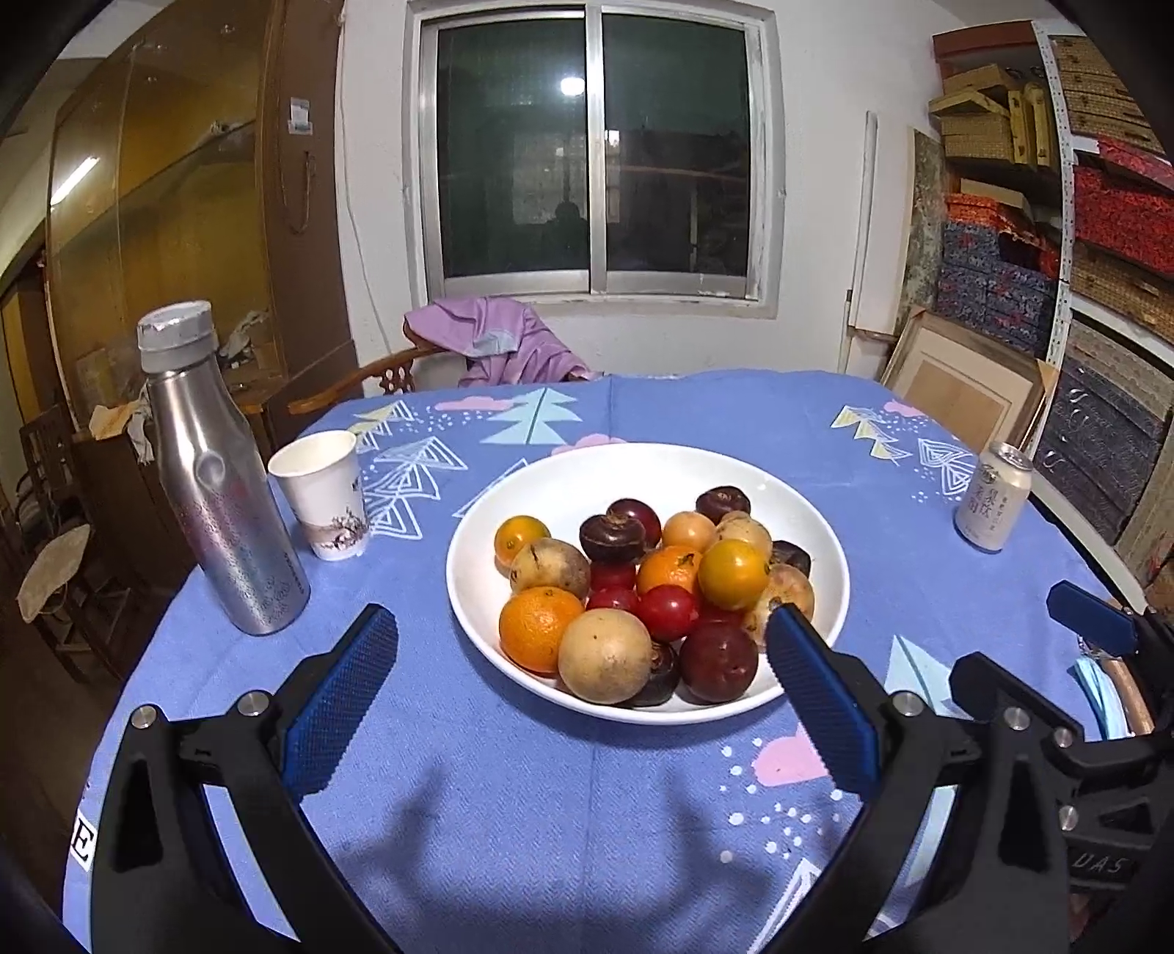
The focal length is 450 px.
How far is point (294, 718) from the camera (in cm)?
6.0
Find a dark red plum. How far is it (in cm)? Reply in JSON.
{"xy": [718, 660], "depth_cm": 19.0}
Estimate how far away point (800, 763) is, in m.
0.178
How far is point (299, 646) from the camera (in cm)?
24.3
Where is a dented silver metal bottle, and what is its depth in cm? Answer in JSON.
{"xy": [219, 497], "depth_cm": 19.8}
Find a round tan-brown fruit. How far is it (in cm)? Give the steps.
Pixel: (604, 654)
Endpoints: (558, 648), (652, 664)
Apparent size = sqrt((652 - 558)**2 + (664 - 648)**2) = 95 px
Actual size ~ 4.1 cm
Depth = focal length * actual size / apparent size = 450 * 4.1 / 95 = 19.4 cm
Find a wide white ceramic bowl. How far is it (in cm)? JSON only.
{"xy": [822, 529], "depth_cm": 28.4}
